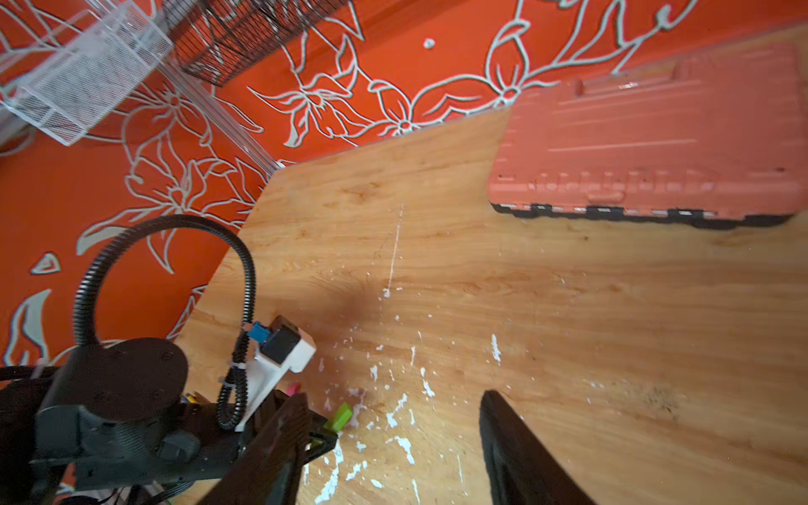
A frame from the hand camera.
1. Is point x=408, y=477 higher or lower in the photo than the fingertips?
Lower
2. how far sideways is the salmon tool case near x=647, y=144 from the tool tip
10.3 inches right
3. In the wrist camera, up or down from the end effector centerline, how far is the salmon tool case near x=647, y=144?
1.8 inches up
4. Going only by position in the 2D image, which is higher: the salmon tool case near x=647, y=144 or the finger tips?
The salmon tool case near x=647, y=144
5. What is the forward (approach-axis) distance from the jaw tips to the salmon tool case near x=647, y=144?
Approximately 9.8 inches
